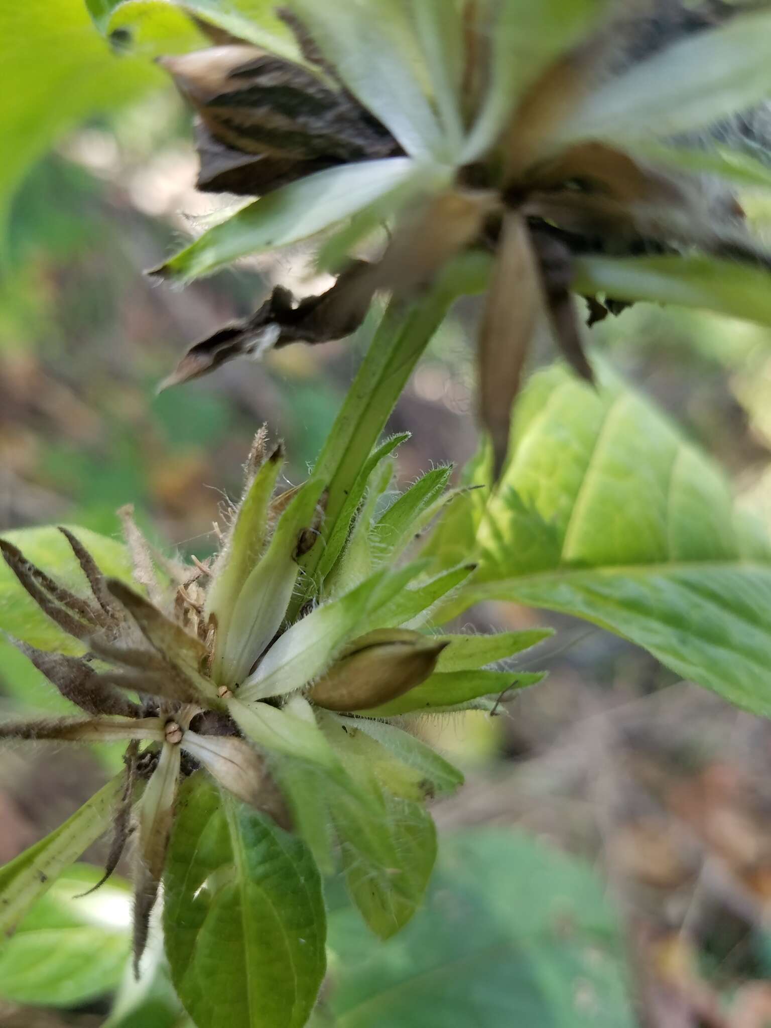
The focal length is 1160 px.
Please work out how wide the hairy seed pod at x=377, y=669 is.
Answer:
Approximately 0.5 cm.
How wide is the curled dry leaf at x=284, y=325, for grasping purposes?
Answer:
Probably around 0.4 cm.
How far is the hairy seed pod at x=377, y=669 from the sunlit leaf at x=486, y=648?
Answer:
approx 1.2 cm
What is the longest dimension of the pale whitish leaf at x=289, y=215?
Answer:
About 2.0 cm, I think.
What's the green stem at x=381, y=393's width?
Answer:
About 0.3 cm.
Can u tell how long the blackened dried leaf at x=507, y=331 is
Answer:
1.7 cm or so.
how wide would u say the blackened dried leaf at x=507, y=331 is
Answer:
I'd estimate 0.3 cm.
Estimate the physical length of the hairy seed pod at x=377, y=669 from the picture.
Answer:
Maybe 1.0 cm.
